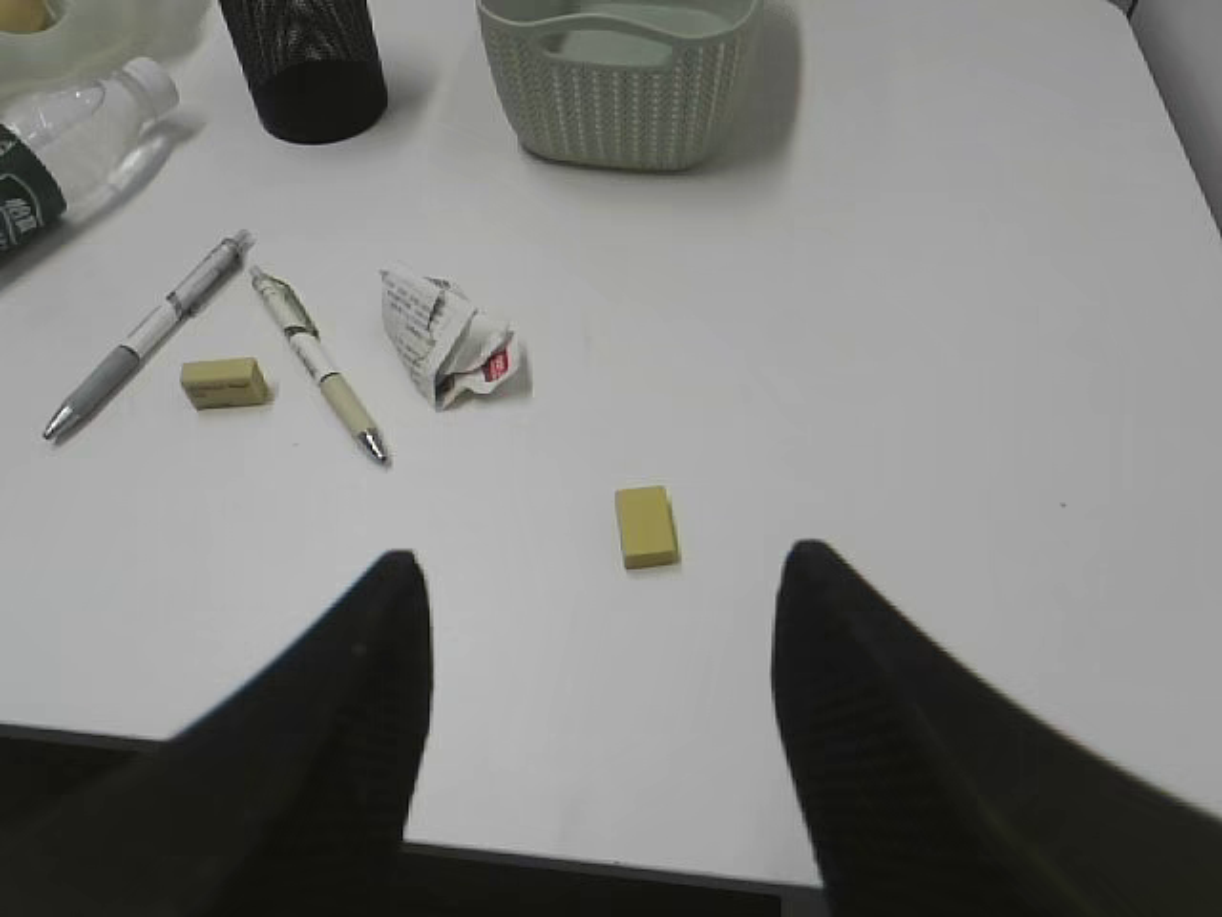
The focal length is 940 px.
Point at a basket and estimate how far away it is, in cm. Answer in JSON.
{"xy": [631, 85], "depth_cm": 47.7}
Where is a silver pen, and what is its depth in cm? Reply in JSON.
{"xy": [188, 297], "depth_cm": 46.7}
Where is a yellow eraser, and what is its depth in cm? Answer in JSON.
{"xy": [642, 507], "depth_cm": 38.3}
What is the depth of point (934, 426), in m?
0.417
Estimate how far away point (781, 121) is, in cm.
55.7
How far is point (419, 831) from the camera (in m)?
0.319
